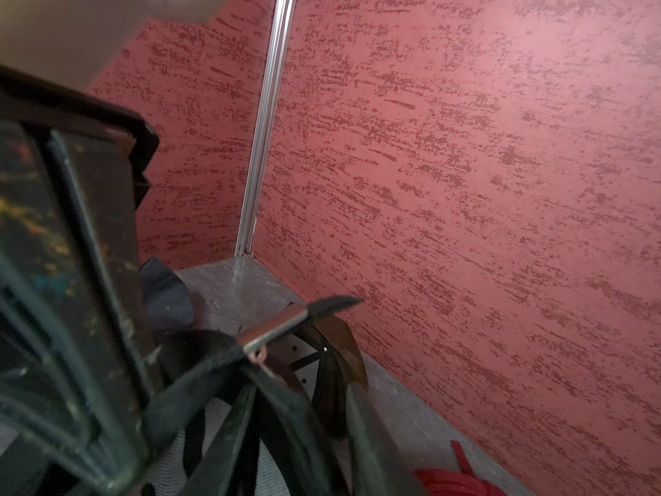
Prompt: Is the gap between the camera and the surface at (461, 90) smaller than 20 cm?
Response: No.

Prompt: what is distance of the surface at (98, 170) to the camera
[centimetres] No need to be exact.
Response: 7 cm.

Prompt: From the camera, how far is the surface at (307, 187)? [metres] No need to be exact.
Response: 0.69 m.

